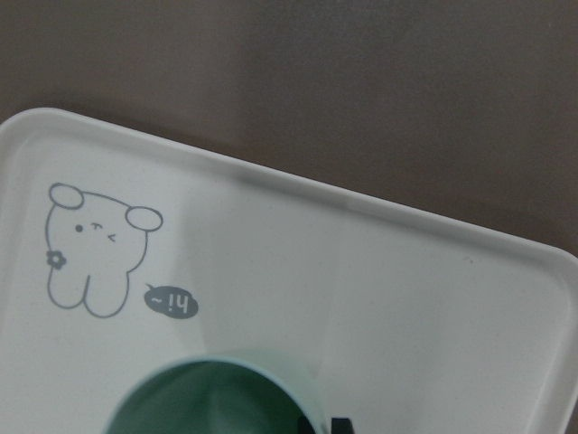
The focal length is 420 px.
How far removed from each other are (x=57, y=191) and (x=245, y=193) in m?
0.096

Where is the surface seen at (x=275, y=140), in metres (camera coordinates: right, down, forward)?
(-0.007, -0.038, 0.209)

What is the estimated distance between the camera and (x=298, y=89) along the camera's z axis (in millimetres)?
206

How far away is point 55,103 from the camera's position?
0.694ft

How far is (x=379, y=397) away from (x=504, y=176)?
12.8 centimetres

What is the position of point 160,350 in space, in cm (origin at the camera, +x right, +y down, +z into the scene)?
(-6.7, 7.0, 21.7)

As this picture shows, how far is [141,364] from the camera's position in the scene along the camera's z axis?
0.717ft

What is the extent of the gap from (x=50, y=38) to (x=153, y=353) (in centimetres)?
16.9

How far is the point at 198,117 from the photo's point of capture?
209mm

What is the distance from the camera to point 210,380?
218mm

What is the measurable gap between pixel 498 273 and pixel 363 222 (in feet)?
0.233

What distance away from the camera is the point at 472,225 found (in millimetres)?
198

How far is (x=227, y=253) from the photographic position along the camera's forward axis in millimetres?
211

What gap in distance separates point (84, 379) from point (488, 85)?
0.837 ft

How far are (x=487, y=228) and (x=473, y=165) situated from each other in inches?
1.26

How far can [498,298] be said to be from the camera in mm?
206

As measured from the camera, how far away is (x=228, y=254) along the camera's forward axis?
211 mm

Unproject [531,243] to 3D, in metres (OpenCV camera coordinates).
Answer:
(0.115, 0.013, 0.197)
